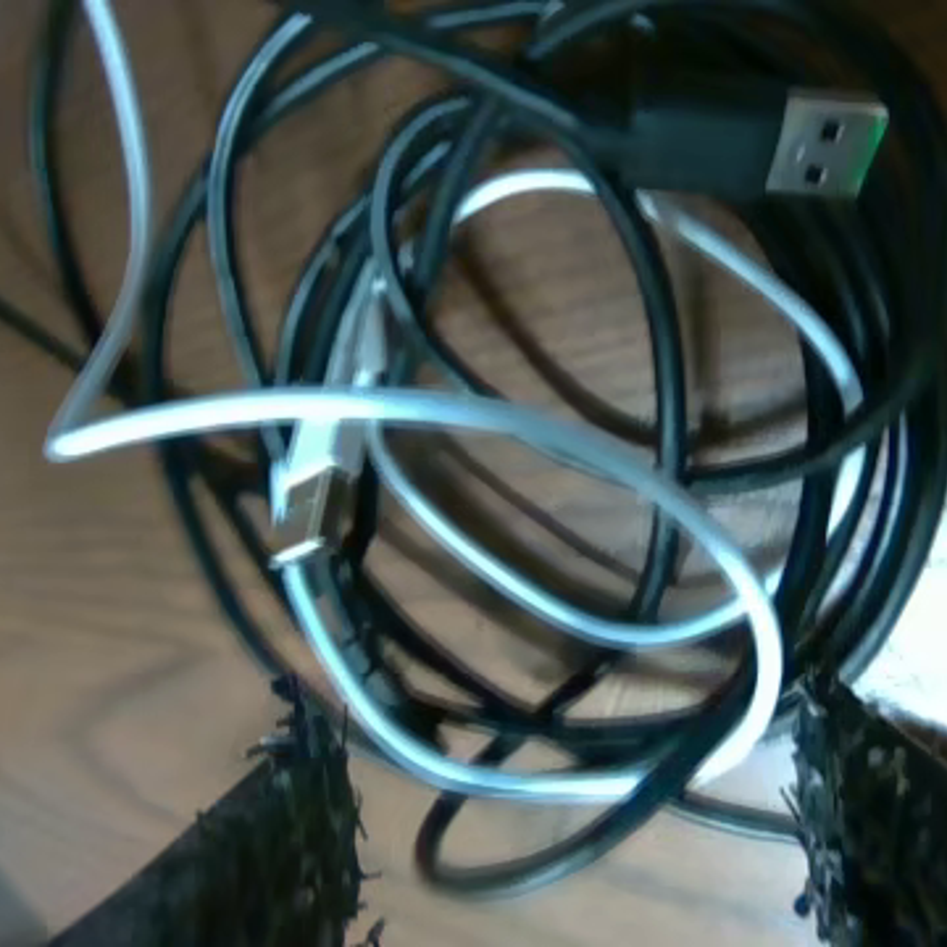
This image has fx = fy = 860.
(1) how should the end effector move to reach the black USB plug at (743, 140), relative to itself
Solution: 0.9 inches to the right, 2.5 inches up, 1.5 inches forward
